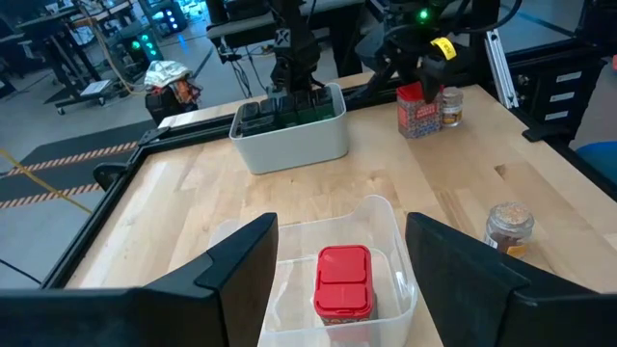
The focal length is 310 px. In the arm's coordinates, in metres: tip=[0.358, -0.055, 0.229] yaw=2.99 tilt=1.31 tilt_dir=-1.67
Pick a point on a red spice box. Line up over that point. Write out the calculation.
Red spice box: at (343, 282)
Going straight down, the gripper lands: below the image
Gap right in the image ≈ -0.013 m
Gap up in the image ≈ 0.083 m
Image right, in the arm's axes = (cos(yaw), sin(yaw)) = (cos(2.99), sin(2.99)) = (-0.989, 0.151)
Image up, in the arm's axes = (-sin(yaw), cos(yaw)) = (-0.151, -0.989)
Move = gap right * image right + gap up * image up = -0.013 * (-0.989, 0.151) + 0.083 * (-0.151, -0.989) = (0.000, -0.084) m
Goal = tip + move = (0.358, -0.055) + (0.000, -0.084) = (0.358, -0.139) m
Length of the move = sqrt(0.000^2 + (-0.084)^2) = 0.084 m
Lined up to begin with (within 0.02 m)? 0.084 >= 0.02, so no
